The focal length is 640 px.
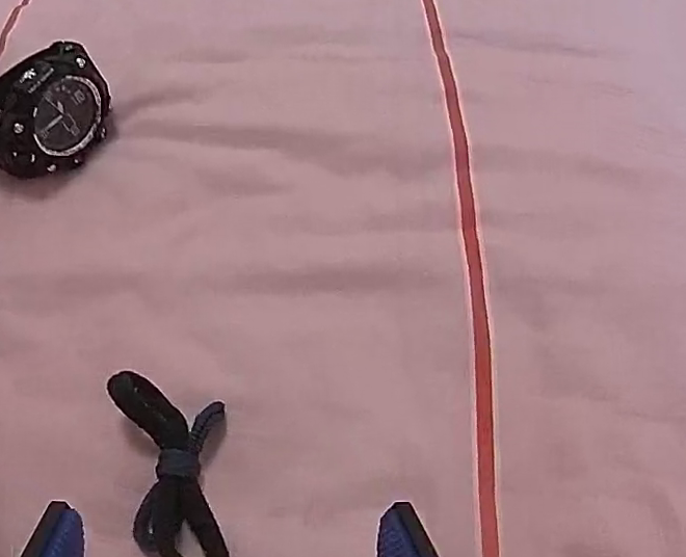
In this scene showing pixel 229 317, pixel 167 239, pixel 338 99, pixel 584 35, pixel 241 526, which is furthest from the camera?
pixel 584 35

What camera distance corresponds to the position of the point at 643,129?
0.916 ft

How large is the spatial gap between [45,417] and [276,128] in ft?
0.518

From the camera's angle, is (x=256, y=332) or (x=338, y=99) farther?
(x=338, y=99)

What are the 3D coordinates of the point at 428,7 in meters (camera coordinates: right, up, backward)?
(0.051, 0.150, -0.331)

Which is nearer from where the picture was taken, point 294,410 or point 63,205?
point 294,410

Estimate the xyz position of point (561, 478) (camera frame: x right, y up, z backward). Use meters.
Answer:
(0.074, -0.062, -0.195)

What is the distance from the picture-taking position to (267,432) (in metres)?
0.206

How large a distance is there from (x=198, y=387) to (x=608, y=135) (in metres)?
0.213

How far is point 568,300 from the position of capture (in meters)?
0.230

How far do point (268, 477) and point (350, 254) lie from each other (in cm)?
9.0

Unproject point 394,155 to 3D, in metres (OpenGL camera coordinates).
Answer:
(0.023, 0.052, -0.269)

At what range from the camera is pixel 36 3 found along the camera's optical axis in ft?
1.162

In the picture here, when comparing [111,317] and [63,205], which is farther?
[63,205]

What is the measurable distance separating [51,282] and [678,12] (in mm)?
387

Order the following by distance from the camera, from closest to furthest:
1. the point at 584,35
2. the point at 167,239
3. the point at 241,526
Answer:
the point at 241,526
the point at 167,239
the point at 584,35

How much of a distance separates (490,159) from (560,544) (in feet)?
0.514

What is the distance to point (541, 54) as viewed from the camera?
308 millimetres

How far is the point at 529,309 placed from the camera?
0.750ft

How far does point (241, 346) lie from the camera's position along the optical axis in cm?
22.4

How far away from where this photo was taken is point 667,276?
234 millimetres

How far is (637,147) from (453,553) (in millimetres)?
199

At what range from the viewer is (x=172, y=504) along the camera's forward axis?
18.4cm
